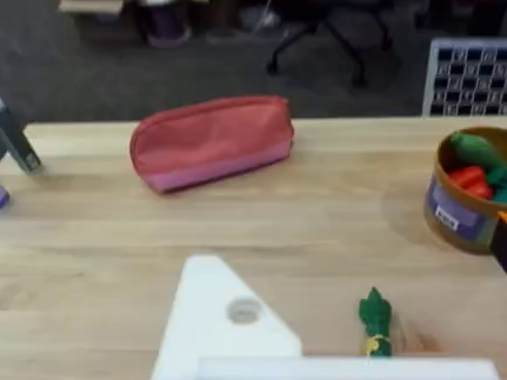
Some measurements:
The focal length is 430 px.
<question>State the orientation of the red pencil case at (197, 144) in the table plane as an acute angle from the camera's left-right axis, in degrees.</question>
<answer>approx. 15°</answer>
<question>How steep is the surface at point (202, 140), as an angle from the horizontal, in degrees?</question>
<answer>approx. 57°</answer>
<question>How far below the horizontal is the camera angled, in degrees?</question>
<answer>approx. 43°</answer>
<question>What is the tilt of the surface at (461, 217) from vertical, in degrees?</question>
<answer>approx. 5°</answer>
